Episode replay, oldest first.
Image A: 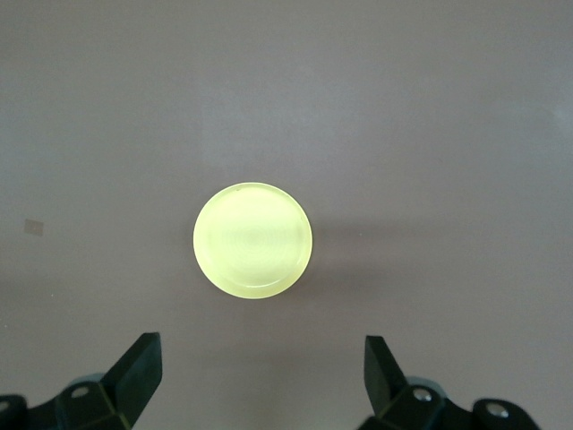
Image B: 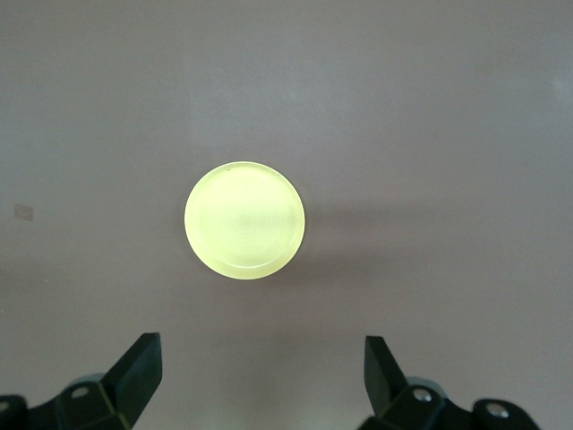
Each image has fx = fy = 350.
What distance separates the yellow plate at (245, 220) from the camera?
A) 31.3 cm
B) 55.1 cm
B) 55.1 cm
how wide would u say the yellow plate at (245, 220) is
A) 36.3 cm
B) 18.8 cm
B) 18.8 cm
